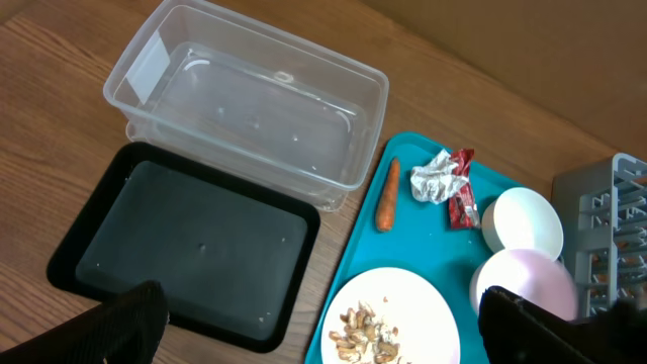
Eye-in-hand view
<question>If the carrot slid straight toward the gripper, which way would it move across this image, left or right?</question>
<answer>left</answer>
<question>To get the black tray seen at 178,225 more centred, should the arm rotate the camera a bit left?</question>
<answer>yes</answer>
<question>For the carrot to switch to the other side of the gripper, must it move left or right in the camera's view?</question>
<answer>left</answer>
